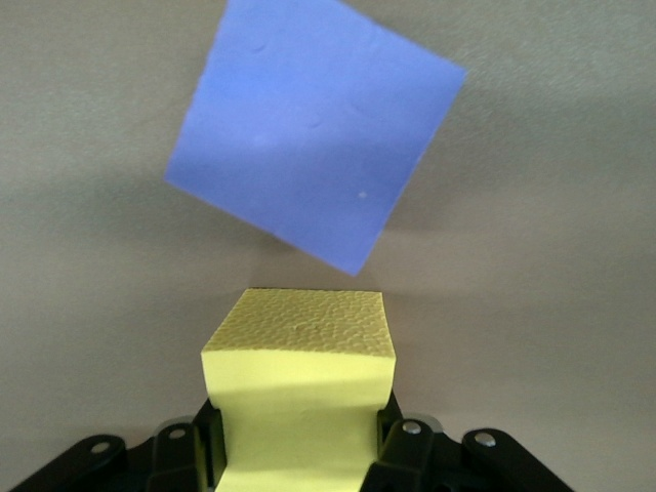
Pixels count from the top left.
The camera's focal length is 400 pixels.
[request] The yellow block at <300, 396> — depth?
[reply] 11.7 centimetres.
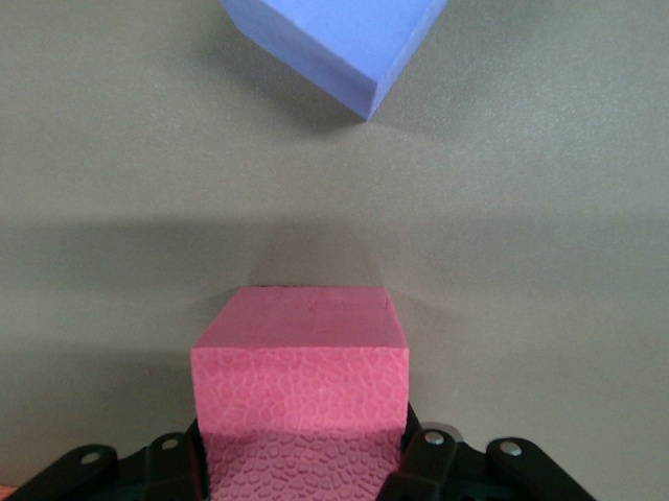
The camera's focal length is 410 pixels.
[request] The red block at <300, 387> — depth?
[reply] 10.8 centimetres.
